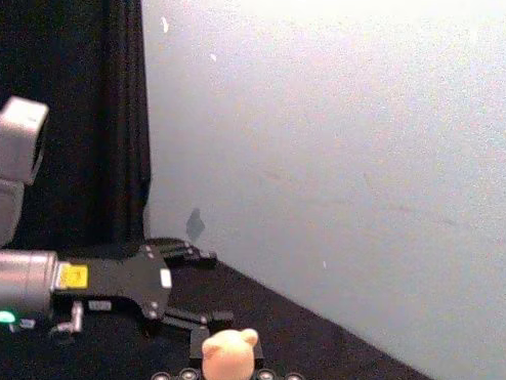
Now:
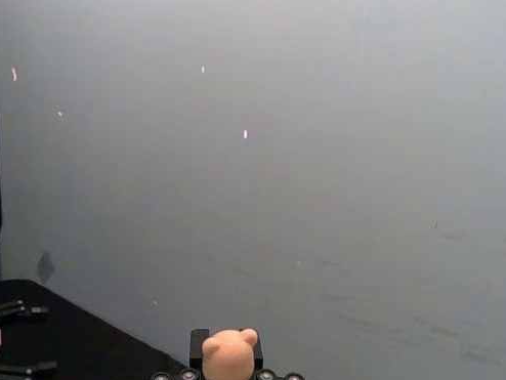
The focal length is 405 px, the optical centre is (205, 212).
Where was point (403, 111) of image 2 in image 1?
out of view
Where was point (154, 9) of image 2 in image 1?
out of view
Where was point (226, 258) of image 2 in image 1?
[431, 209]
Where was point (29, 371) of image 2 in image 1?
[203, 319]
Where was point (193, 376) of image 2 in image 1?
on the gripper
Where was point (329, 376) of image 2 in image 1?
out of view
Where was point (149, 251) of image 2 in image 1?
[318, 204]
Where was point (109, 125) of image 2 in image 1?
[271, 60]
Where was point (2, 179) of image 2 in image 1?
[152, 137]
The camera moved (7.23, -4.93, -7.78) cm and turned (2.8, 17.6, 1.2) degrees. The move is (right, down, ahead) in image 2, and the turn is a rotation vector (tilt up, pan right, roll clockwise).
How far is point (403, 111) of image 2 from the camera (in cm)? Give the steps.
Match in image 1: out of view, so can't triangulate
Depth ≈ 40.6 cm
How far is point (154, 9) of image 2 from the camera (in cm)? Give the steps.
Match in image 1: out of view, so can't triangulate
Depth ≈ 60.9 cm
